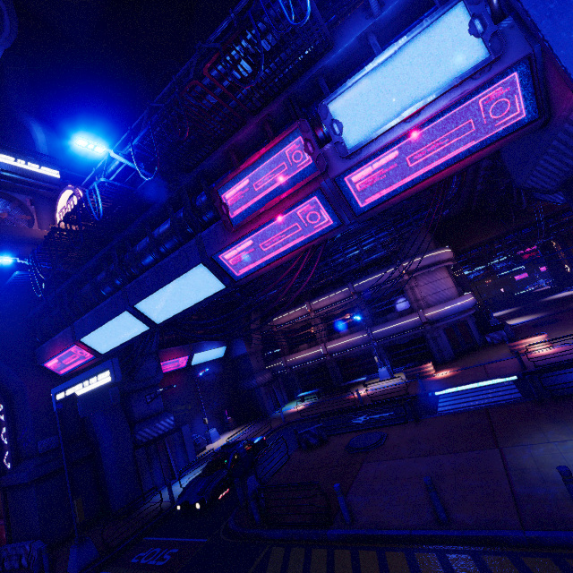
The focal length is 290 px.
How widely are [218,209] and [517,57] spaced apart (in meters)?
8.05

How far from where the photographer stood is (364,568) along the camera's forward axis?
7.07m

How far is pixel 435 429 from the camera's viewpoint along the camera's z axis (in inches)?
500

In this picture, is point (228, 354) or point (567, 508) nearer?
point (567, 508)

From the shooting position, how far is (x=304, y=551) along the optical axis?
8391mm

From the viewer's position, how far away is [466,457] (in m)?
9.83

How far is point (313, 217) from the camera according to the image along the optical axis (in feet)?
28.8

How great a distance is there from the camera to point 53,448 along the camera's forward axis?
53.6 feet

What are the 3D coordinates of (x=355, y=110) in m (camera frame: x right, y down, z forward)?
(1.74, -4.40, 7.17)

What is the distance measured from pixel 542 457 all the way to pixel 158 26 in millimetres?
66334

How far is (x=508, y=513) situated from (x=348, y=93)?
11036mm

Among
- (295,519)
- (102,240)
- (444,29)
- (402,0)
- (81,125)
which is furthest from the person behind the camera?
(81,125)

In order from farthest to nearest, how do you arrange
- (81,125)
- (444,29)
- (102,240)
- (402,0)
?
1. (81,125)
2. (102,240)
3. (402,0)
4. (444,29)

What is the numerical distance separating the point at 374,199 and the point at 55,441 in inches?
836

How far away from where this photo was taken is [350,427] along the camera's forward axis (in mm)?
17281

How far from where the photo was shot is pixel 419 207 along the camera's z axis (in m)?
18.9

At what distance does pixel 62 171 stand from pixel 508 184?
36073 millimetres

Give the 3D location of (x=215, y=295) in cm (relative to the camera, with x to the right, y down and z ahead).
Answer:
(-284, 34, 1141)

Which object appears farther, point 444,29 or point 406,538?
point 406,538

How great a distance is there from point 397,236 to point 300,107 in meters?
13.2

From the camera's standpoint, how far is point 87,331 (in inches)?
561

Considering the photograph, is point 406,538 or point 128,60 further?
point 128,60

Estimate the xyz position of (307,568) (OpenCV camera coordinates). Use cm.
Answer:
(57, 759, 773)
